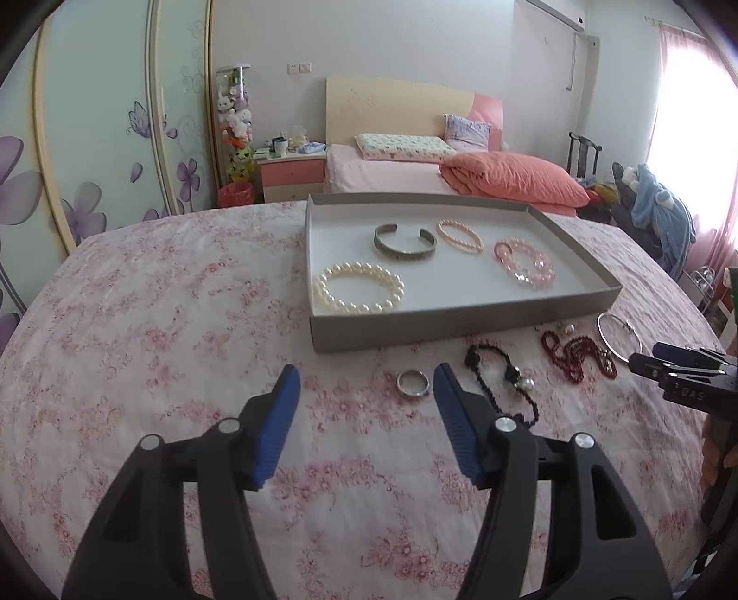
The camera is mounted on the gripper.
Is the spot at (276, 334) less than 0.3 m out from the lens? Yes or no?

Yes.

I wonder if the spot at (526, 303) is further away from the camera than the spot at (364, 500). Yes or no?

Yes.

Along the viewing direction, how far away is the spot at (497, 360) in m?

0.191 m.

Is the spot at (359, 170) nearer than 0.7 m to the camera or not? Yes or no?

No.

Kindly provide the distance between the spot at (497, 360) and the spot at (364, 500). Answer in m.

0.133 m.

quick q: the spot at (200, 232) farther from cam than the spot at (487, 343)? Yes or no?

Yes.

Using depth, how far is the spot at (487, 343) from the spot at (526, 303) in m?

0.044 m.

